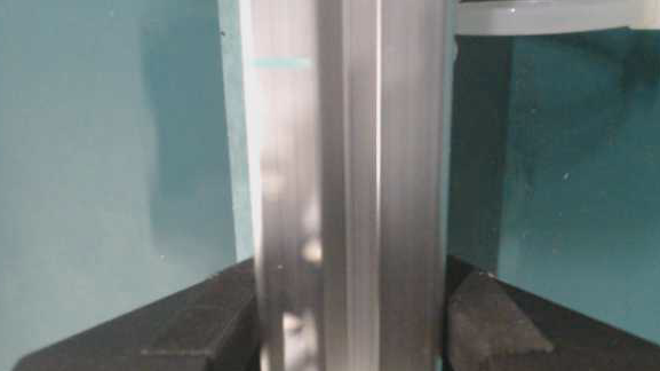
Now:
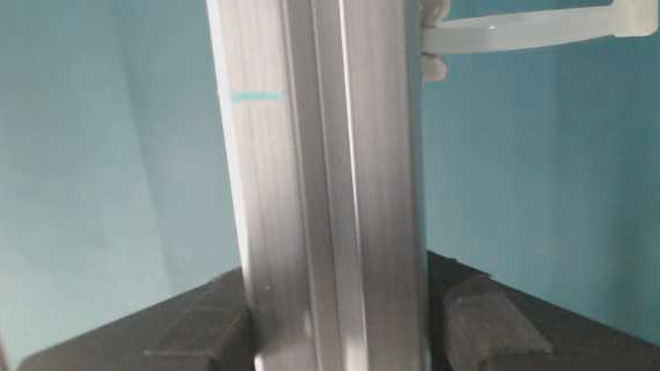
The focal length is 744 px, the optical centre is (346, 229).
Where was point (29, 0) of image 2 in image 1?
out of view
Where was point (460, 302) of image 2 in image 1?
on the gripper
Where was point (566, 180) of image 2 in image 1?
out of view
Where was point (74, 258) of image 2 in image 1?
out of view
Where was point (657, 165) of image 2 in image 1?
out of view
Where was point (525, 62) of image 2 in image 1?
[633, 268]
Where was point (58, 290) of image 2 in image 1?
out of view
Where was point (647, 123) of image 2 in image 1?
out of view
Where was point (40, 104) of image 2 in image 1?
out of view
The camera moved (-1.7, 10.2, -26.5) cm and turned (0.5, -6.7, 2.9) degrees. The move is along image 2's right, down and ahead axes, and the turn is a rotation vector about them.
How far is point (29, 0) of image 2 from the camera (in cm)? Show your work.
Match in image 1: out of view, so can't triangulate
Depth ≈ 44.8 cm
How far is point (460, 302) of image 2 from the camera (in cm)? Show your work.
Match in image 1: it moves with the camera, so can't triangulate
Depth ≈ 11.1 cm
